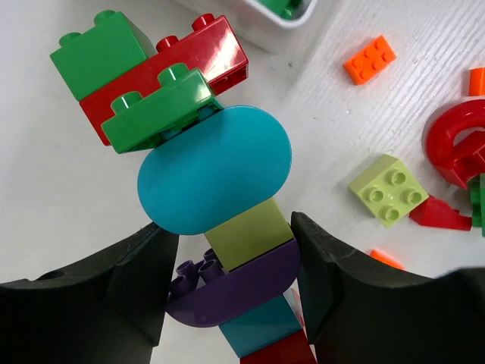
The longest side of the green brick at [253, 233] is approximately 3.1 cm.
The green brick at [253, 233] measures 1.9 cm across.
The direct distance between the green lego at [89, 58] and the purple lego at [231, 293] works out to 10.4 cm.
